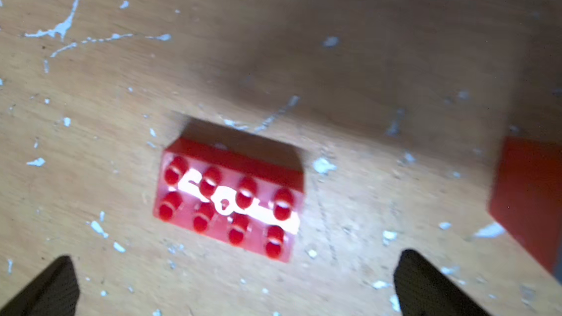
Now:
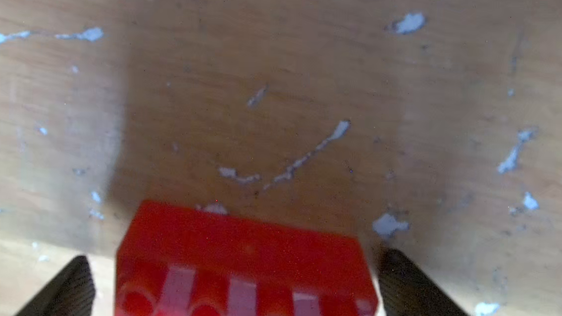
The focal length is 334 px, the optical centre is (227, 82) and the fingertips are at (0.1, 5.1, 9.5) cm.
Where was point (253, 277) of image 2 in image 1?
[238, 172]
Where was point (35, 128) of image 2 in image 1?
[126, 87]
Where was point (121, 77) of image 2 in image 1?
[175, 61]
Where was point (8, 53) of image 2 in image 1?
[119, 44]
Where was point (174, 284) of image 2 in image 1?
[193, 171]
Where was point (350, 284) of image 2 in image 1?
[289, 184]
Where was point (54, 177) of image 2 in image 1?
[131, 118]
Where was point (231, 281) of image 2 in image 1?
[226, 171]
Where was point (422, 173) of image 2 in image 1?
[341, 132]
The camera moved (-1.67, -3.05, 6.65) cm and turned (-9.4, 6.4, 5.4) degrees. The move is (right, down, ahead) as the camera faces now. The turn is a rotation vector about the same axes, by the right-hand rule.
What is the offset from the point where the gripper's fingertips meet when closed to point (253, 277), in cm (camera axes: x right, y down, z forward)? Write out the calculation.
Same point in image 1: (238, 172)
Lens distortion: small
Without the rotation = (238, 172) rotated by (9.4, -6.4, -5.4) degrees = (206, 116)
Shift in y = 116 - 277 = -161 px
Pixels from centre = 116 - 82 = 34 px
Depth = (focal length × move down - pixels from centre × move ahead) / shift = (334 × (-3.05) - 34 × 6.65) / (-161) = (-1018.7 - 226.1) / (-161) = -1244.8 / (-161) = 7.7 cm
Right of the camera ≈ 0.6 cm
Down from the camera ≈ 4.2 cm
Offset = (right, down, depth) - fingertips = (0.6, 4.2, 7.7) - (0.1, 5.1, 9.5) = (0.5, -0.9, -1.8) cm
Between the fingers? maybe
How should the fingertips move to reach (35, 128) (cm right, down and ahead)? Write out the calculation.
Same point in image 1: (126, 87)
Lens distortion: small
Without the rotation = (126, 87) rotated by (9.4, -6.4, -5.4) degrees = (81, 43)
Shift in y = 43 - 128 = -85 px
Pixels from centre = 43 - 82 = -39 px
Depth = (focal length × move down - pixels from centre × move ahead) / shift = (334 × (-3.05) - (-39) × 6.65) / (-85) = (-1018.7 - (-259.35)) / (-85) = -759.35 / (-85) = 8.9 cm
Right of the camera = (x - centre x) × depth / focal length = (35 - 227) × 8.9 / 334 = -5.1 cm
Down from the camera = (y - centre y) × depth / focal length = (128 - 82) × 8.9 / 334 = 1.2 cm
Offset = (right, down, depth) - fingertips = (-5.1, 1.2, 8.9) - (0.1, 5.1, 9.5) = (-5.2, -3.9, -0.6) cm
Between the fingers? no
